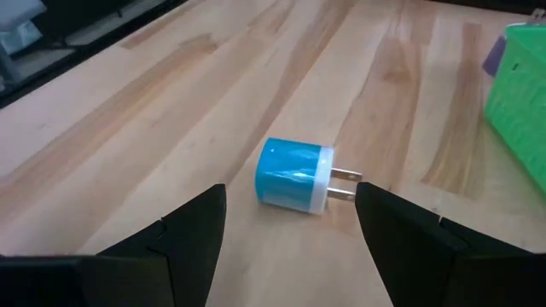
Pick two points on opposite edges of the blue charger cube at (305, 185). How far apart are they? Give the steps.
Real size ≈ 3.3 cm
Edge pixels: (301, 210), (314, 144)
Size in the image = sqrt((314 - 301)^2 + (210 - 144)^2) = 67 px
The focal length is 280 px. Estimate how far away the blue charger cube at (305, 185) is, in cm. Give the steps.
Distance = focal length * real size / size in the image = 280 * 3.3 / 67 = 13.8 cm
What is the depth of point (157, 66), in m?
0.241
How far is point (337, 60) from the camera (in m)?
0.244
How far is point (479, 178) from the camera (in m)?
0.157
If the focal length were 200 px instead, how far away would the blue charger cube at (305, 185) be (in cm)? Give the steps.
Distance = focal length * real size / size in the image = 200 * 3.3 / 67 = 9.9 cm
